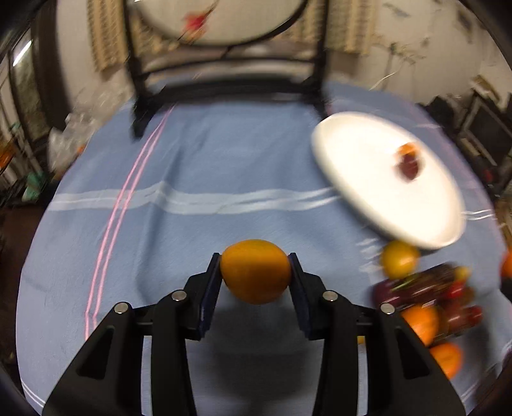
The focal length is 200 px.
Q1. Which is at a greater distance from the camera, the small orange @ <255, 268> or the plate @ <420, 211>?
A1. the plate

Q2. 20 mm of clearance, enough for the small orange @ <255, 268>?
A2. no

